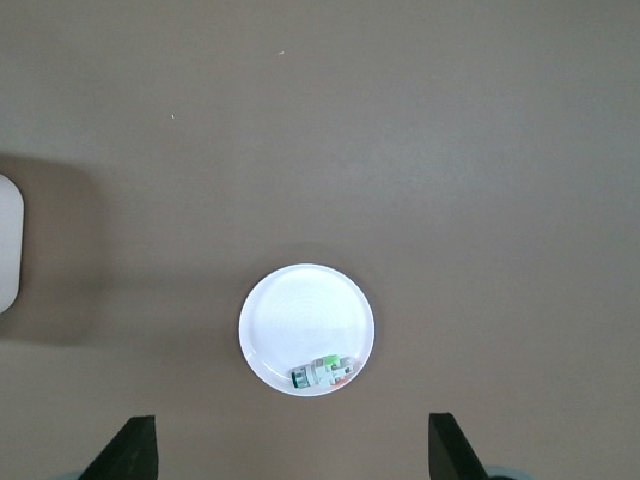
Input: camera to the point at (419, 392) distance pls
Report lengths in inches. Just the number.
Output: 25.4
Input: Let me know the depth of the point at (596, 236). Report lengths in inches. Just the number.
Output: 24.8
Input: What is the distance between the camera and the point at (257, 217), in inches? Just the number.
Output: 25.0
